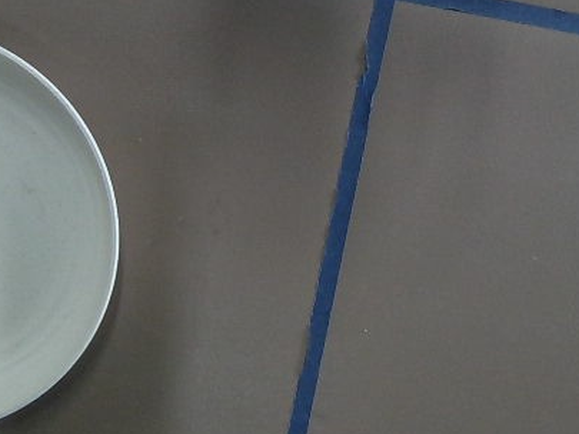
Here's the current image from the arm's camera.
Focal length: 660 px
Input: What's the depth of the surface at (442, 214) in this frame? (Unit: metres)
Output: 0.349 m
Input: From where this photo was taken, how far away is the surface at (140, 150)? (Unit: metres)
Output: 0.342 m
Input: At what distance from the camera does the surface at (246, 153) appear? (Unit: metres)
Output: 0.342 m
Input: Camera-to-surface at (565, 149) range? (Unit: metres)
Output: 0.346 m
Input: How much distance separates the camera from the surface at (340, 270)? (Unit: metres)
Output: 0.351 m
